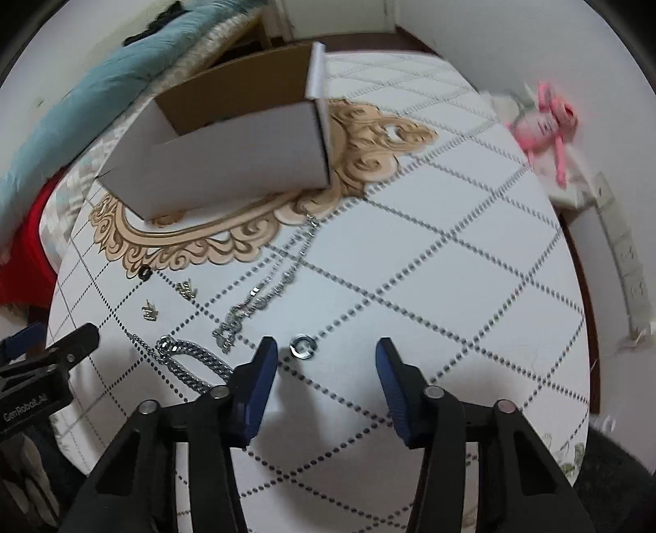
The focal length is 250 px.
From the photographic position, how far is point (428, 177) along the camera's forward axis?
15.7cm

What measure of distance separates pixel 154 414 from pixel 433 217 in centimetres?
17.2

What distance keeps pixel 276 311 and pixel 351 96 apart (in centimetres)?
21.7

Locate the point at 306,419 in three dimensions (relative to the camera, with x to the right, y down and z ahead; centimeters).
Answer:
(-1.0, 7.2, 11.5)

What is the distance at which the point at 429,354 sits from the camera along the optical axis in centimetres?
11.9

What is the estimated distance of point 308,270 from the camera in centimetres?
14.4

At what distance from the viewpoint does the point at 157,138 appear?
0.180 metres

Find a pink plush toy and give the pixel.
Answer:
(541, 119)

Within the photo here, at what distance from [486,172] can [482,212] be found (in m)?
0.043

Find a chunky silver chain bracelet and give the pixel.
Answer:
(189, 361)

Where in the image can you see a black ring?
(144, 273)

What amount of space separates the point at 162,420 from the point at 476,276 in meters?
0.165

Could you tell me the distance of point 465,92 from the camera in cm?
19.6

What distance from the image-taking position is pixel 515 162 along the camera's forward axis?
0.504ft

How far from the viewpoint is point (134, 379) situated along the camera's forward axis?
13.3 cm

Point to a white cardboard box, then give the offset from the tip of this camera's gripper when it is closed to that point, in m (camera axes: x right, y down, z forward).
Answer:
(230, 172), offset (-0.062, -0.104, 0.014)

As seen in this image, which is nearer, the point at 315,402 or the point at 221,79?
the point at 315,402

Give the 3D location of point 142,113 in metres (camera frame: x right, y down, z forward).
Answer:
(-0.172, -0.155, 0.150)

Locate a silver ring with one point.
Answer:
(304, 347)

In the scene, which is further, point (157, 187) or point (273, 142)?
point (157, 187)

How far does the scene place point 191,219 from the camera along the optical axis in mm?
172

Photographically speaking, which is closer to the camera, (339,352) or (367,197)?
(339,352)

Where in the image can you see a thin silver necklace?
(271,287)
